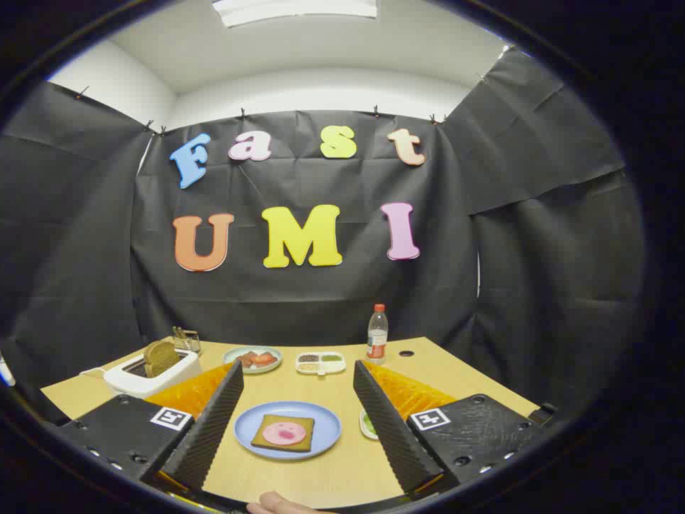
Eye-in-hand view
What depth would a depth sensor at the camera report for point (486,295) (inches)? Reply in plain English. 37.5 inches from the camera.
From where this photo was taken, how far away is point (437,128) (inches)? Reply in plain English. Roughly 45.0 inches from the viewpoint.
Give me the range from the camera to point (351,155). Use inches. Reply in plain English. Roughly 42.9 inches.
